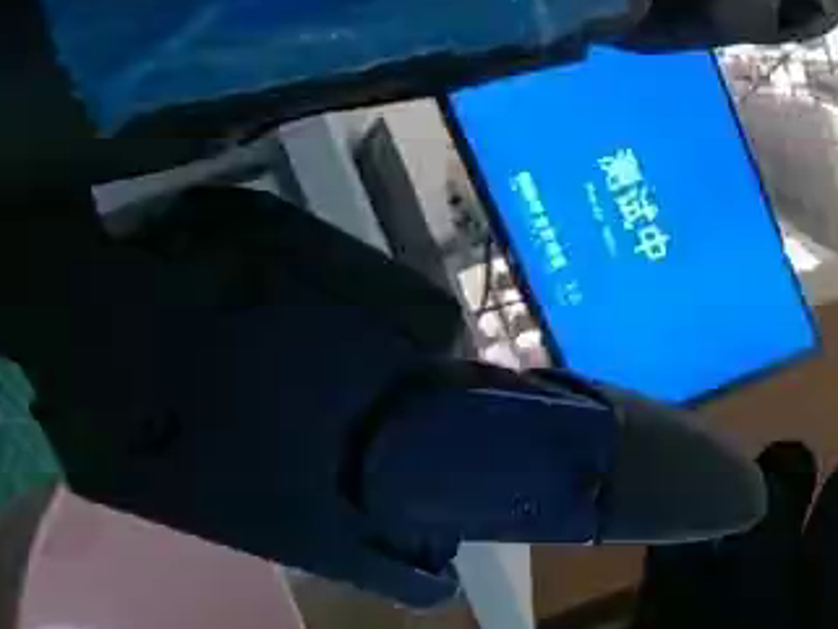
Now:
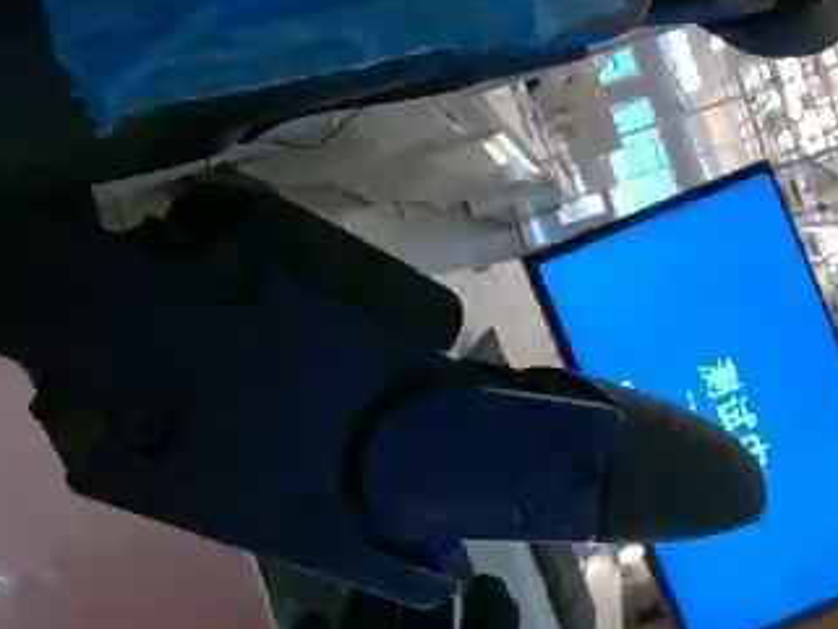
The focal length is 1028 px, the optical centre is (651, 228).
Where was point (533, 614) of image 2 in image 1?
hidden
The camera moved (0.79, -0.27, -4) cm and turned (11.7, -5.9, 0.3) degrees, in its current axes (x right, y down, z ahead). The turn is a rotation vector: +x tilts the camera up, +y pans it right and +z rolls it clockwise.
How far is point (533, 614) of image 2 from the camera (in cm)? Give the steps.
In image 1: hidden, so can't triangulate
Estimated depth: about 110.2 cm
